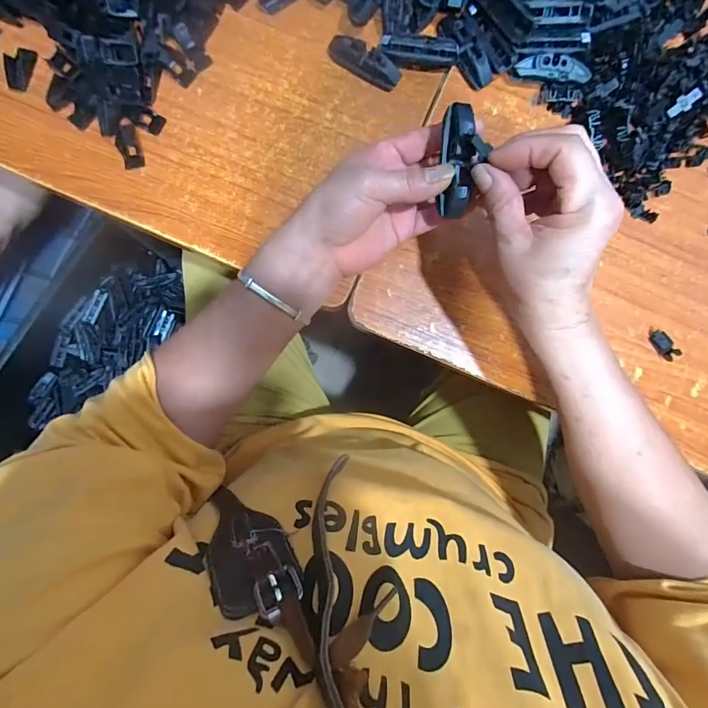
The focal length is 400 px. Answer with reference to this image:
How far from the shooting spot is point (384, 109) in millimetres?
382

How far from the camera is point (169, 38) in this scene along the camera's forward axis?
0.380 meters

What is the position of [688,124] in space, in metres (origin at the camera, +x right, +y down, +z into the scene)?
(0.312, -0.214, 0.373)

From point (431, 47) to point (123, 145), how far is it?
0.303 m

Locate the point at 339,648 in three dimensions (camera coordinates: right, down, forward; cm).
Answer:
(-0.6, 12.6, 17.1)

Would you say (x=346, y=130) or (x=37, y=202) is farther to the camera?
(x=37, y=202)

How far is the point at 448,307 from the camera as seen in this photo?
1.242ft

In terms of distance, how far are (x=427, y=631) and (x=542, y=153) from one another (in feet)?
0.892

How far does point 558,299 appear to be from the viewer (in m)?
0.253

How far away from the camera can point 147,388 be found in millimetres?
280

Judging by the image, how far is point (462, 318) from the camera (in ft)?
1.237

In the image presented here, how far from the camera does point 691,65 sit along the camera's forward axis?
0.373 metres

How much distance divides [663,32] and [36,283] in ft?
3.265

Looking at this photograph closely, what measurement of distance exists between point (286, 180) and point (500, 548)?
353 mm

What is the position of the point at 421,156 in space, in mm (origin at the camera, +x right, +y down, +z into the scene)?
(52, -151, 306)

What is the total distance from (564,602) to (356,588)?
0.113 meters

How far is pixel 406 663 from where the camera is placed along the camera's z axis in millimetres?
185

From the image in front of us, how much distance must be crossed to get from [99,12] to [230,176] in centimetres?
18.4

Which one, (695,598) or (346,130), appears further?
(346,130)

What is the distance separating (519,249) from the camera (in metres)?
0.253

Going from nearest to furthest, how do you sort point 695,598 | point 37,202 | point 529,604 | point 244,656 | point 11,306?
point 244,656 → point 529,604 → point 695,598 → point 37,202 → point 11,306

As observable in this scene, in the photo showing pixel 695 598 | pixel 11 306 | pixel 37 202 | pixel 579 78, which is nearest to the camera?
pixel 695 598
